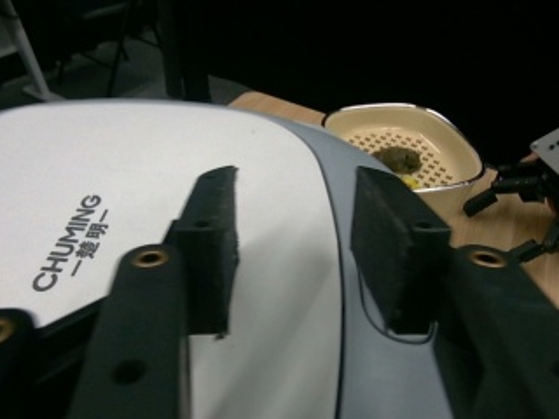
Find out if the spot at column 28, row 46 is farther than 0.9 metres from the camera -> yep
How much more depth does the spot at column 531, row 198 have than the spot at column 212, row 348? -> 0.353 metres
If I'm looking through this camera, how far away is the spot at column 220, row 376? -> 0.092 metres
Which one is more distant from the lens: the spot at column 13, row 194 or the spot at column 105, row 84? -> the spot at column 105, row 84
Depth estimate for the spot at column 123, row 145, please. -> 0.152 metres
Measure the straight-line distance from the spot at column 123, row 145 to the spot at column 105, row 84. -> 2.062 metres
